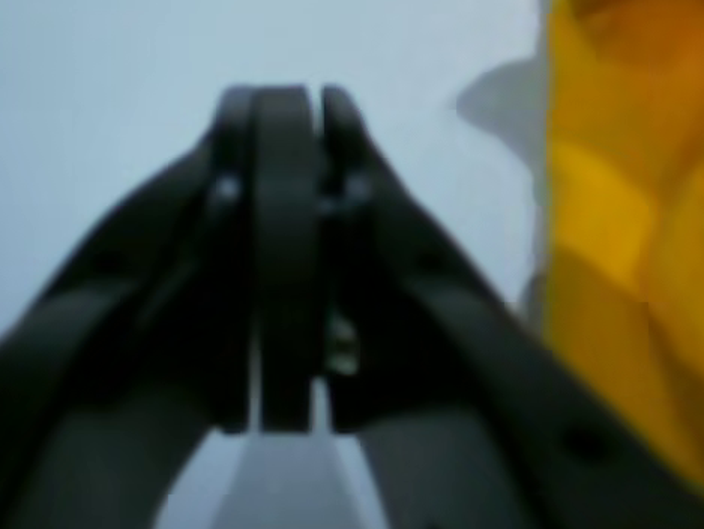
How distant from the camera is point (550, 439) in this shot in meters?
0.066

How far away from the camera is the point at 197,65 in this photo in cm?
22.1

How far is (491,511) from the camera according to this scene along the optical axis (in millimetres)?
69

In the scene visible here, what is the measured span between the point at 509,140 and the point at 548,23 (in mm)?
31

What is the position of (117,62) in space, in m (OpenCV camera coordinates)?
(-0.069, -0.059, 0.229)

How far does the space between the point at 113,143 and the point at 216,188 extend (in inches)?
5.64

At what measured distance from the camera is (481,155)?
0.657ft

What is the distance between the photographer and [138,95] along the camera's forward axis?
0.740ft

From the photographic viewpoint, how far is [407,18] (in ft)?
0.679

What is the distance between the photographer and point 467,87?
203mm

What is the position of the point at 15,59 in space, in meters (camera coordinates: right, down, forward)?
(-0.104, -0.063, 0.240)

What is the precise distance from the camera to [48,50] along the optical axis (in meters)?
0.236

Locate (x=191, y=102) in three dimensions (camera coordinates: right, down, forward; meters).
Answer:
(-0.045, -0.045, 0.220)

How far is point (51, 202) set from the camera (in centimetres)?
23.0
